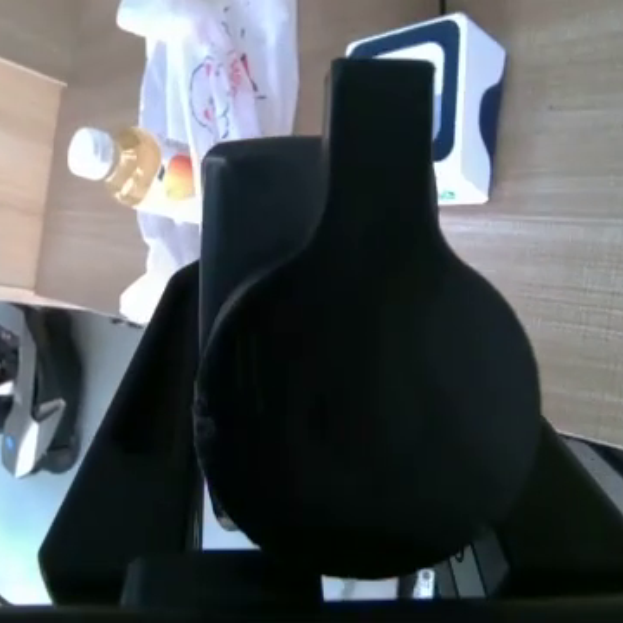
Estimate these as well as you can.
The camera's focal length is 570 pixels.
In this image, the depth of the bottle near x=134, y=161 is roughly 47 cm.
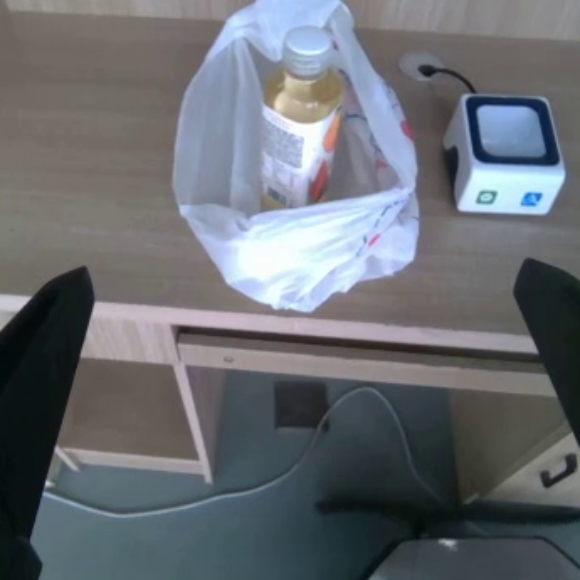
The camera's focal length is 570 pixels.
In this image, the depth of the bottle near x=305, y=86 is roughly 44 cm.
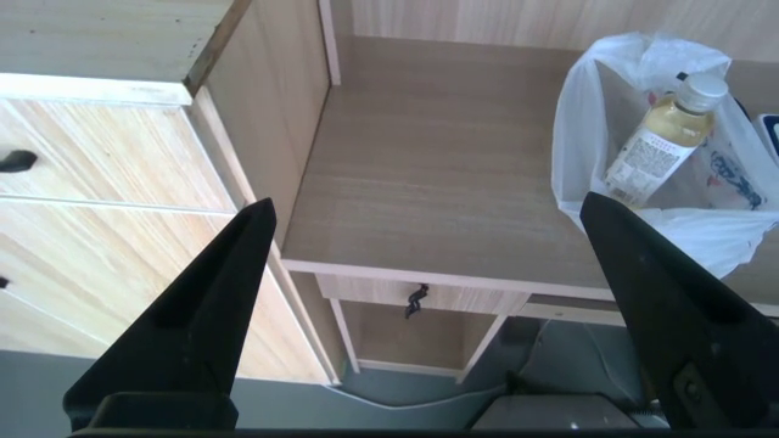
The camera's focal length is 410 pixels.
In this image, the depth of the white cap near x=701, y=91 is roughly 38 cm.
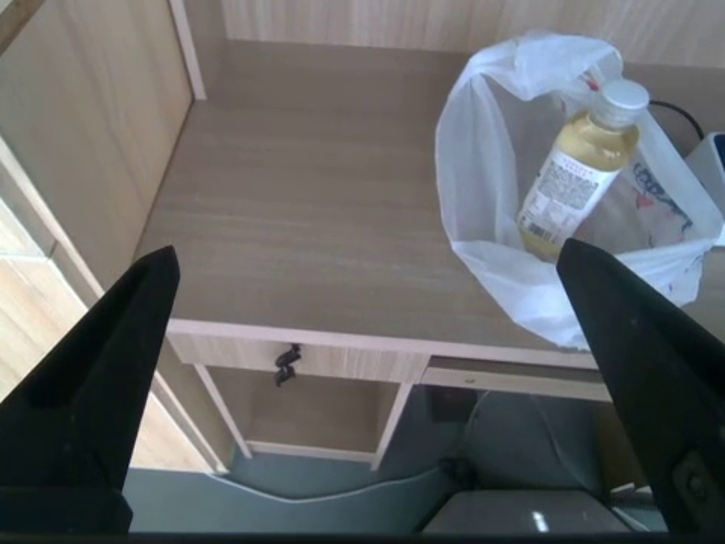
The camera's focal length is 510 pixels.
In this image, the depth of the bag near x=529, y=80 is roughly 52 cm.
